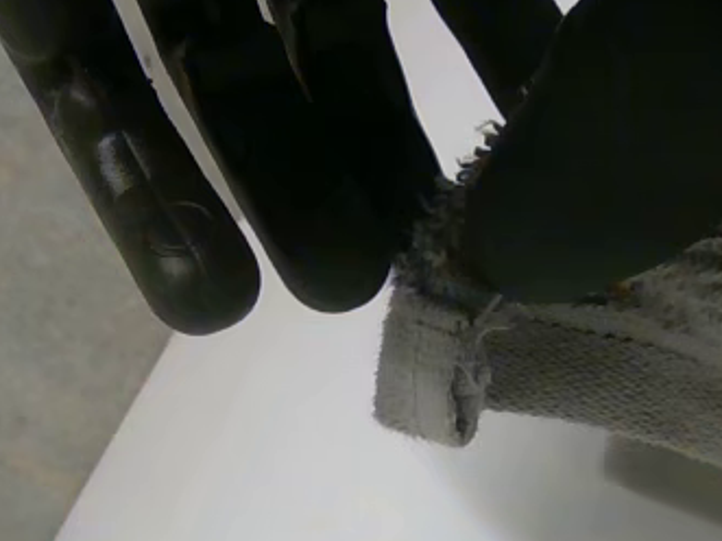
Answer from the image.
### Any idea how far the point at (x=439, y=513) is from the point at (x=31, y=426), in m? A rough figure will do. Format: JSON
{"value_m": 0.39}

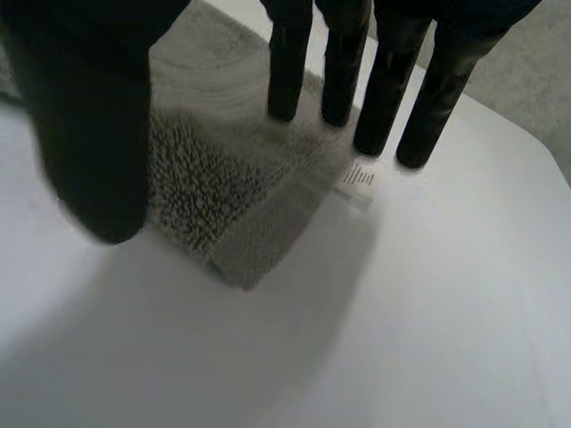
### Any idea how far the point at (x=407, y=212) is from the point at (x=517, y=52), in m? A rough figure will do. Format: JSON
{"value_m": 0.45}

